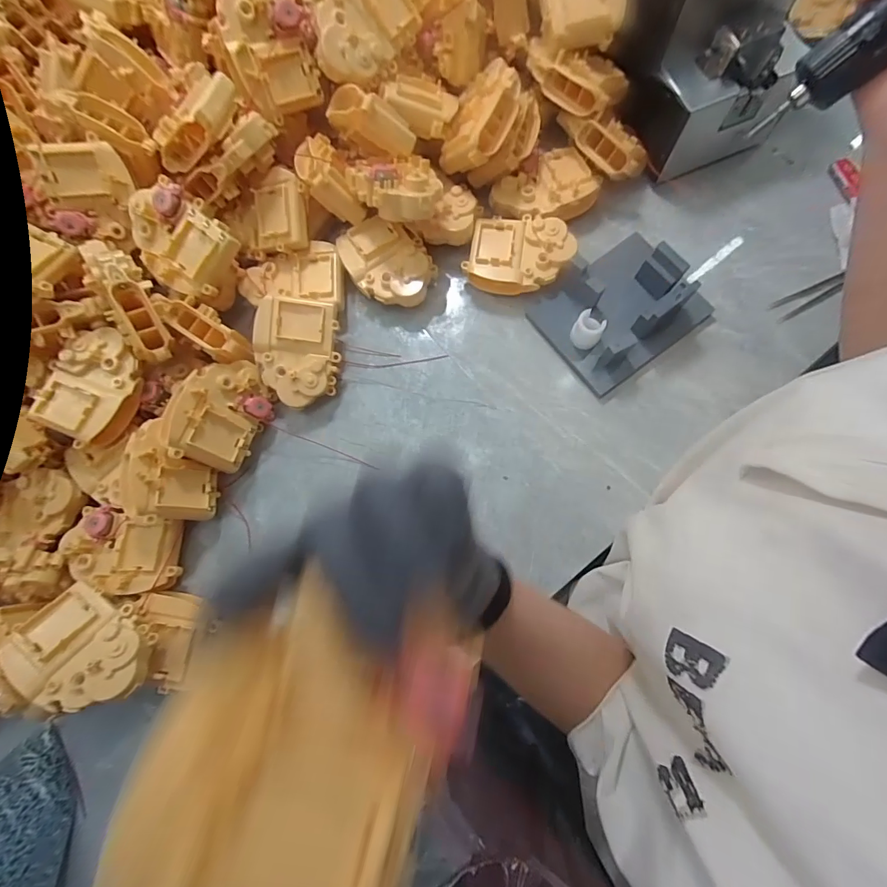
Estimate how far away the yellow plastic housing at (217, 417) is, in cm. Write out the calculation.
Edges: (247, 361), (199, 463)
Physical size: about 9.9 cm
Size in the image = sqrt((247 - 199)^2 + (463 - 361)^2) = 113 px
Focal length: about 430 px
Depth = focal length * physical size / size in the image = 430 * 9.9 / 113 = 37.7 cm
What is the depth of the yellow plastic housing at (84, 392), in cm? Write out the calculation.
Edges: (117, 330), (59, 433)
Physical size: about 10.3 cm
Size in the image = sqrt((117 - 59)^2 + (433 - 330)^2) = 118 px
Depth = focal length * physical size / size in the image = 430 * 10.3 / 118 = 37.5 cm
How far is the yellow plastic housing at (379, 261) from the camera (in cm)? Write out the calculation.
Edges: (354, 225), (417, 306)
Physical size: about 10.1 cm
Size in the image = sqrt((417 - 354)^2 + (306 - 225)^2) = 103 px
Depth = focal length * physical size / size in the image = 430 * 10.1 / 103 = 42.2 cm
